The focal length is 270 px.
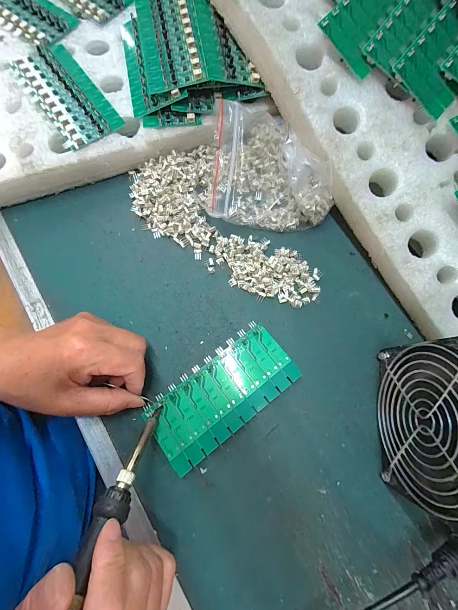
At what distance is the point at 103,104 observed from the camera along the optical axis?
29.1 centimetres

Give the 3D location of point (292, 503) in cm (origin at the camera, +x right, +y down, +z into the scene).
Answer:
(5.5, 17.3, 23.4)

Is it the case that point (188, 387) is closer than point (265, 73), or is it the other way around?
point (188, 387)

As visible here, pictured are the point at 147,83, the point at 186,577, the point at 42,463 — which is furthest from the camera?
the point at 147,83

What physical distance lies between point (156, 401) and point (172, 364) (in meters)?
0.036

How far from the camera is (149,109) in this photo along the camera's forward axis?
287mm

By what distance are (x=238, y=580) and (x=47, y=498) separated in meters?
0.188

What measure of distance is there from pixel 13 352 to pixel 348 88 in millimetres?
373

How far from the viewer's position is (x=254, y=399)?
0.803ft

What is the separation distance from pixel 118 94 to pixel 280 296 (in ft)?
0.943

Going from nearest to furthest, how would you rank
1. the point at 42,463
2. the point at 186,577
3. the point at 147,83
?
the point at 186,577 < the point at 42,463 < the point at 147,83

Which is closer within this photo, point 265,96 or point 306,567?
point 306,567

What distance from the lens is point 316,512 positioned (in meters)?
0.233

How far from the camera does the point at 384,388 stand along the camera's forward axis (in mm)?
244

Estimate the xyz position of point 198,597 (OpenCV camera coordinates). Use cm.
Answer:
(-2.4, 23.4, 21.5)

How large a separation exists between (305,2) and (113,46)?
0.219 meters

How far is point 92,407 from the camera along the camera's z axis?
21.2cm

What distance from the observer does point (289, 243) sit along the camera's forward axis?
29.7 centimetres

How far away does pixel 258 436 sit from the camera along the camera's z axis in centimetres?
24.7

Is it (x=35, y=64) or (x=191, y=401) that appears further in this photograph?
(x=35, y=64)

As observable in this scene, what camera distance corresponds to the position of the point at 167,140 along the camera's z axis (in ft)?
0.955

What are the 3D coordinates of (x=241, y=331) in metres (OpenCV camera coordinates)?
(0.013, 0.027, 0.271)

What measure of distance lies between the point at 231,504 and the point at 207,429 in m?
0.067
